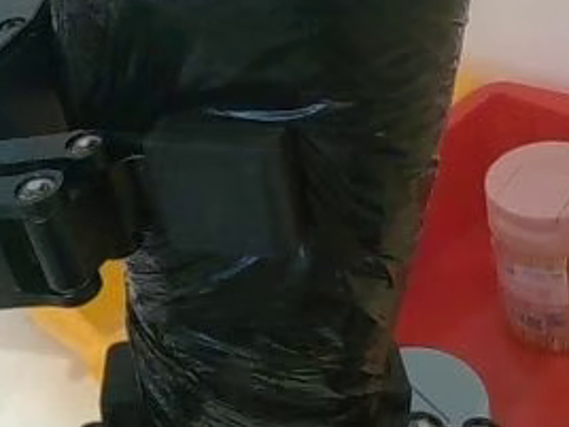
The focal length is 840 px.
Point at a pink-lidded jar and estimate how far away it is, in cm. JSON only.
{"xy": [548, 190], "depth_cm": 33.0}
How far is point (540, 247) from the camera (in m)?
0.327
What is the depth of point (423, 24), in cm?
9.1
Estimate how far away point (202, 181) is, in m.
0.112
